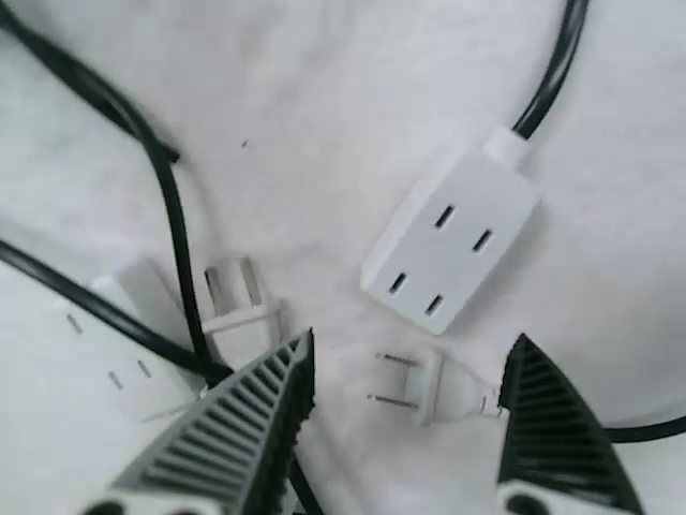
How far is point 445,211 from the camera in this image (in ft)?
0.42

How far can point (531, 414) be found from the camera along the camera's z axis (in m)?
0.10

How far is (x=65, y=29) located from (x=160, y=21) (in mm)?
23

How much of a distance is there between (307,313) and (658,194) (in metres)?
0.10

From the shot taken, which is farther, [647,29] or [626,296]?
[626,296]

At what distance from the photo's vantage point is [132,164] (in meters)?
0.13

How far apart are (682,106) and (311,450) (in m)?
0.15

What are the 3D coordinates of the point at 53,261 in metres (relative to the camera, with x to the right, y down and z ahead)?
(-0.081, 0.003, 0.142)

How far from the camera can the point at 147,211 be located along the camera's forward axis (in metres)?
0.14

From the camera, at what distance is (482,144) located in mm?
125

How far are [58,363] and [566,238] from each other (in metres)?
0.16

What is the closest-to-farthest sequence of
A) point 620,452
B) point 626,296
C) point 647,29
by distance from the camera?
point 647,29 → point 626,296 → point 620,452

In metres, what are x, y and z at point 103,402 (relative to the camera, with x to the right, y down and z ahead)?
(-0.077, 0.051, 0.165)

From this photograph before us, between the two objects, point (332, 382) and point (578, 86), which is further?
point (332, 382)

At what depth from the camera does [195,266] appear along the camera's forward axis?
0.465ft

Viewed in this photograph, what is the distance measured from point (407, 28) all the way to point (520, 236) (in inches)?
2.48

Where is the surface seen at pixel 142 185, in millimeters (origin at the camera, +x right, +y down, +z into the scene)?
(-51, -18, 132)

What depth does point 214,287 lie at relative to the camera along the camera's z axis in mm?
143

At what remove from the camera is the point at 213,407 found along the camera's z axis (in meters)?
0.10

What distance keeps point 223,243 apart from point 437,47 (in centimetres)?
7.6

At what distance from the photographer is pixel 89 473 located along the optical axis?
180 mm

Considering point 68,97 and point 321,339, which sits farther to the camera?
point 321,339

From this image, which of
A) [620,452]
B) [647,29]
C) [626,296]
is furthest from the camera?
[620,452]
